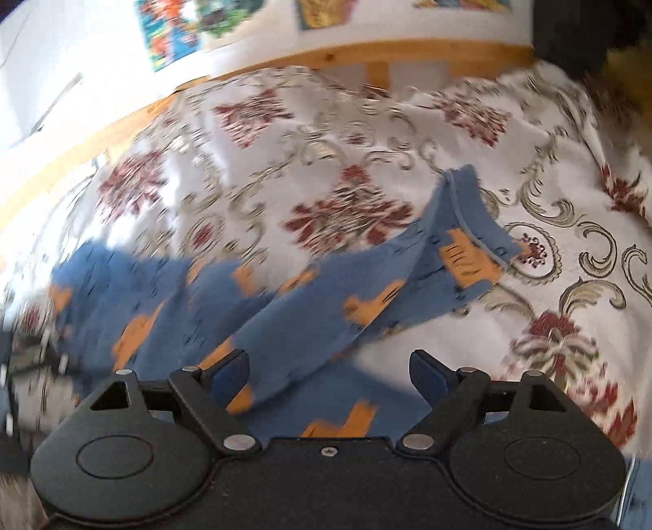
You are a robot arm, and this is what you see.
### What distance is the spot at pixel 143,78 from the camera at? (in cm)
roughly 75.0 centimetres

### Range to the spot at pixel 175,100? (in cm)
roughly 55.3 centimetres

### Compare the depth of the spot at pixel 483,398 and the spot at pixel 255,416; which is closer to the camera?
the spot at pixel 483,398

